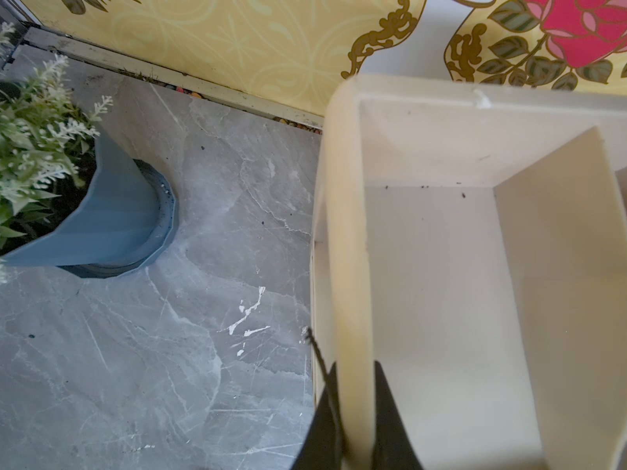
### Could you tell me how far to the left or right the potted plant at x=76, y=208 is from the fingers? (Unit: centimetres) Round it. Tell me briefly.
About 21cm left.

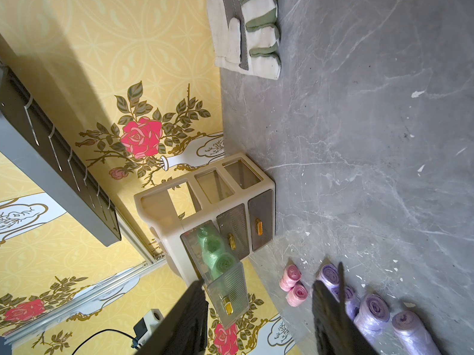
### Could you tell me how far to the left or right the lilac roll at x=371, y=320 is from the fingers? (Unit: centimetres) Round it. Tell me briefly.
About 17cm right.

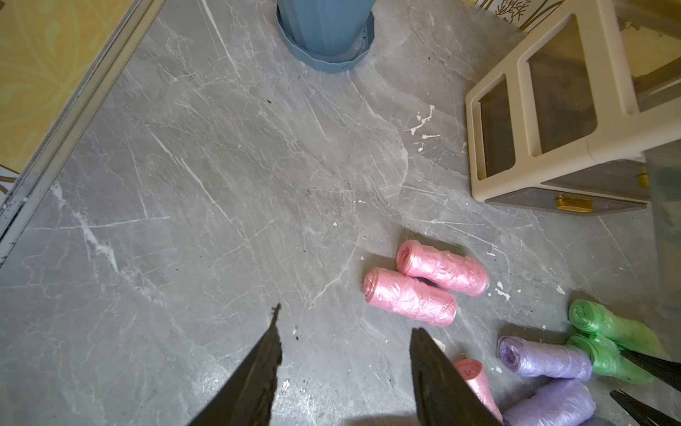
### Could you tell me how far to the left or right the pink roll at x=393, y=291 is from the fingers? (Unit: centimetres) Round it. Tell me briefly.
About 5cm right.

